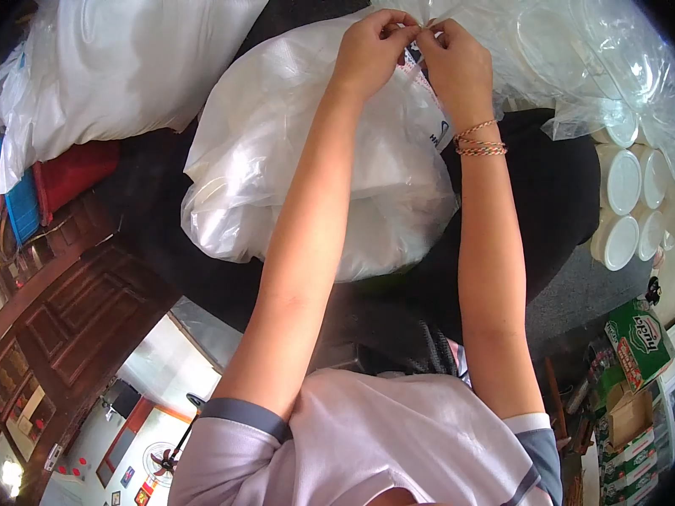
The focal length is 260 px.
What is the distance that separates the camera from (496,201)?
0.20 meters

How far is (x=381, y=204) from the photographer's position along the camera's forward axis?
367 mm

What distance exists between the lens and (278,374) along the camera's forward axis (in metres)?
0.20

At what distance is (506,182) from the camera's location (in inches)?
7.91

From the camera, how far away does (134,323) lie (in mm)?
670

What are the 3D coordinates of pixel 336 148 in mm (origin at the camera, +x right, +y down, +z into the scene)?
(-1, -97, 227)

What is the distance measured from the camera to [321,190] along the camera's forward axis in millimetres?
235

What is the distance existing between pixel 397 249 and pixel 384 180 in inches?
5.87

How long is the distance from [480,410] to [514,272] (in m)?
0.13

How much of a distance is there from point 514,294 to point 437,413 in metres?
0.13

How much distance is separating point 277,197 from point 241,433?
0.780 feet

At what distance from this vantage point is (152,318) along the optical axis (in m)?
0.73

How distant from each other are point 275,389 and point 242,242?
21.1 centimetres

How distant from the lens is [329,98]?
0.711ft

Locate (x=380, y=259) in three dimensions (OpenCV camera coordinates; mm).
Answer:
(66, 11, 403)

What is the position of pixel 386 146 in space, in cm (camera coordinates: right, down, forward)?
(5.5, -11.9, 27.0)

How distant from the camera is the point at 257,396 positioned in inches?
6.92
